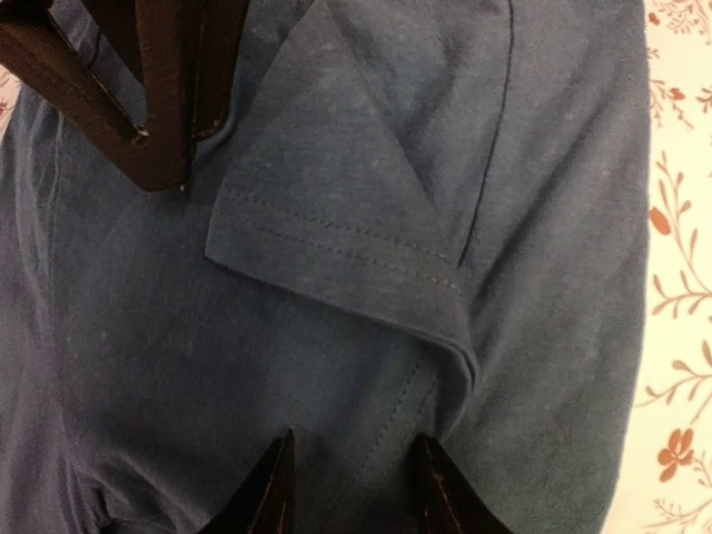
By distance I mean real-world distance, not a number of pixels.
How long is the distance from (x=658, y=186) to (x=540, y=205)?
0.165 feet

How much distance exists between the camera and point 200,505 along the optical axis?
8.9 centimetres

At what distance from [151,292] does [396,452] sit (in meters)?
0.085

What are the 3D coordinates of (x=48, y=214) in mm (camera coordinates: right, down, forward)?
(-122, -19, 117)

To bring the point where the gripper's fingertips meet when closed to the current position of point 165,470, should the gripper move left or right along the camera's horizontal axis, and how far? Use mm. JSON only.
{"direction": "left", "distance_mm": 57}

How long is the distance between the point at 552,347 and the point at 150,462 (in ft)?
0.405

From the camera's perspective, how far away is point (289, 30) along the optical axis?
117mm

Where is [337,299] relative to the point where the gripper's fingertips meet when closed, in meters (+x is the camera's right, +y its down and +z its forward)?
(-0.004, -0.042, 0.003)

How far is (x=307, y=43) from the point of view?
0.374ft

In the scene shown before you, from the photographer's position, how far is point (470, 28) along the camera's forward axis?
11.5cm

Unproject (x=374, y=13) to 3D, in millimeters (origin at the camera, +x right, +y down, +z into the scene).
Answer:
(8, -89, 117)

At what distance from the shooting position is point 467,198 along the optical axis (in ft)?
0.335

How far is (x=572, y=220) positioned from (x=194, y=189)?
116mm

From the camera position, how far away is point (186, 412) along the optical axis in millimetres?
98

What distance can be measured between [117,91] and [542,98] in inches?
6.22

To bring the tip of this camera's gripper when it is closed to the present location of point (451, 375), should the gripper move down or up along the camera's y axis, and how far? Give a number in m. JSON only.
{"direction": "up", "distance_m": 0.023}

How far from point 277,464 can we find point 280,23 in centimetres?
13.9

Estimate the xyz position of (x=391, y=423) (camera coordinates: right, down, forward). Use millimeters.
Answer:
(10, 41, 91)

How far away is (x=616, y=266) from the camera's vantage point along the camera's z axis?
0.098 m

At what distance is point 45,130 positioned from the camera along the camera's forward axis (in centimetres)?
11.9

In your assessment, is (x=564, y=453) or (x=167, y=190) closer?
(x=564, y=453)

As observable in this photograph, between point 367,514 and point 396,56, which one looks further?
point 396,56

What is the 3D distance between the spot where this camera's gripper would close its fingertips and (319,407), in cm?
1.6

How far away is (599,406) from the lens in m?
0.091

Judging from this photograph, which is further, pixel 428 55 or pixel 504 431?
pixel 428 55
